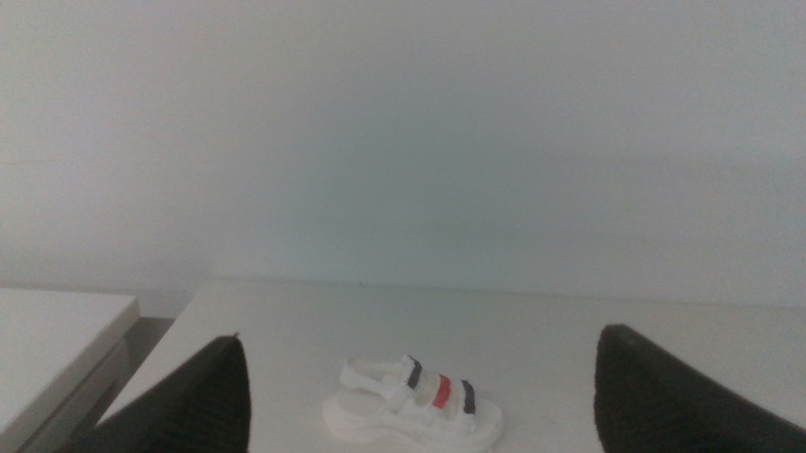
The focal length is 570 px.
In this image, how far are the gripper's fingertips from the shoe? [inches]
11.9 in
